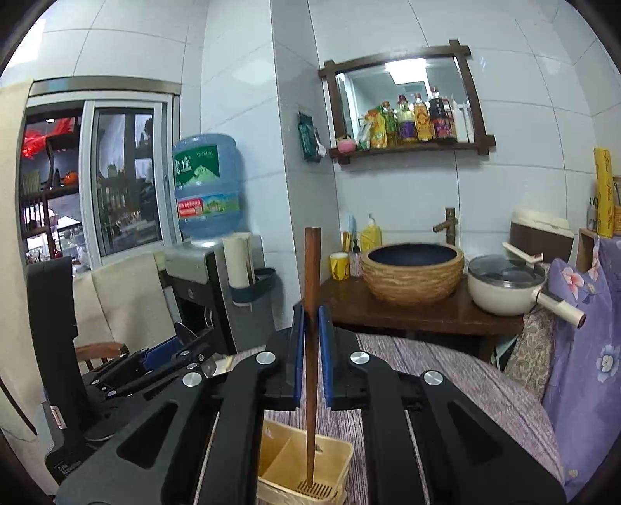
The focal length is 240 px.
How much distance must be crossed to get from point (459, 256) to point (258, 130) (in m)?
0.85

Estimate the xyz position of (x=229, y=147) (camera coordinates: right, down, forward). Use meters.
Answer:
(-0.305, -0.382, 0.792)

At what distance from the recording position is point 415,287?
0.65m

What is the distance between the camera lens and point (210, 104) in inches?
36.38

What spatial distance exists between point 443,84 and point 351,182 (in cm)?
67.5

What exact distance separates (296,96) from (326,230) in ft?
2.00

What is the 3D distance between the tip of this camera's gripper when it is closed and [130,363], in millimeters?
155

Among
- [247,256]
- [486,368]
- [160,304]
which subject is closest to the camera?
[486,368]

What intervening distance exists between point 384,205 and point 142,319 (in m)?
1.18

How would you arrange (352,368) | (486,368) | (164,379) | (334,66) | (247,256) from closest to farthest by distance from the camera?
(352,368)
(164,379)
(486,368)
(247,256)
(334,66)

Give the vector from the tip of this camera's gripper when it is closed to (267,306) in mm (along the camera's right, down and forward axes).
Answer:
(-186, 199, 849)

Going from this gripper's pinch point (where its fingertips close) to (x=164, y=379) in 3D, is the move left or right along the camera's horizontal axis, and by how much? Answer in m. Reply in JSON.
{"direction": "left", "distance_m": 0.083}

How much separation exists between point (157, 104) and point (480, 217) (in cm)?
153.6

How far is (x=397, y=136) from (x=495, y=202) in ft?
1.69

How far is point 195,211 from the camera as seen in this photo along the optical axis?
0.75 metres

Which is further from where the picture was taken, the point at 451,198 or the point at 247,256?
the point at 451,198

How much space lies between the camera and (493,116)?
26.82 inches

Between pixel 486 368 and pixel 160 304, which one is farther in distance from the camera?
pixel 160 304

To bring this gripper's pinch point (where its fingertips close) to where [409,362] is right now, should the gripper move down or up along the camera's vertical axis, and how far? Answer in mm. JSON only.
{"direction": "down", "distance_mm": 213}

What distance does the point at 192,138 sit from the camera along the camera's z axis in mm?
699

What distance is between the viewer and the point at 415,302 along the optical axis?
0.67m

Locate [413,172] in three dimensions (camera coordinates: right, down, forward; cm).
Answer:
(45.1, -34.7, 94.8)

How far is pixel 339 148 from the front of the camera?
999 mm

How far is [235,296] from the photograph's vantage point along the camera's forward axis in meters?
0.76

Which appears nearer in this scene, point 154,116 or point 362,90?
point 154,116

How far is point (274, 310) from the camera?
100.2 centimetres

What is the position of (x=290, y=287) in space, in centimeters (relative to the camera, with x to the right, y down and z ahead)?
(-8.3, 14.4, 92.7)
